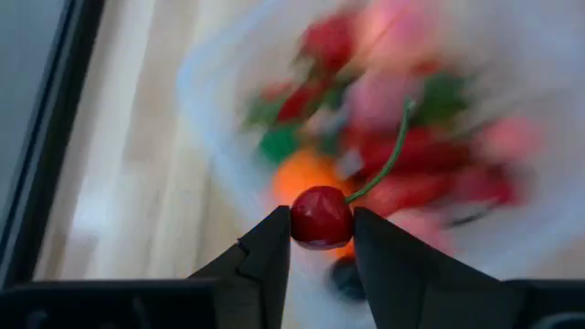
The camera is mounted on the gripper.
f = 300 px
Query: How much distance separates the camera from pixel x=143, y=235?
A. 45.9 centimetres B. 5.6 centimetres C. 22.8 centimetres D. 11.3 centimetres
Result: C
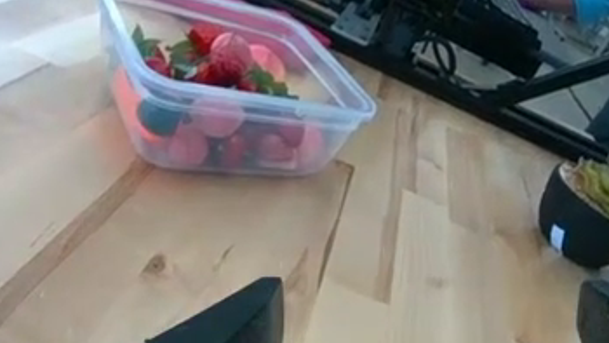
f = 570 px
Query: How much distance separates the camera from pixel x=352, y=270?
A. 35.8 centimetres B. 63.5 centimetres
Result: A
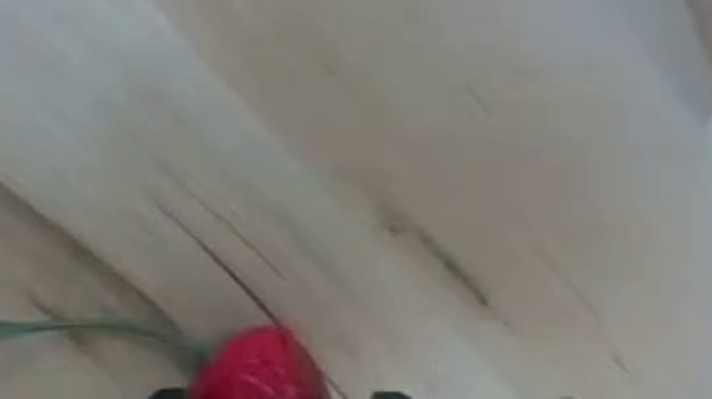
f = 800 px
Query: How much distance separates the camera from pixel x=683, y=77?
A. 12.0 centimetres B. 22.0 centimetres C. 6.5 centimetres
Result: A
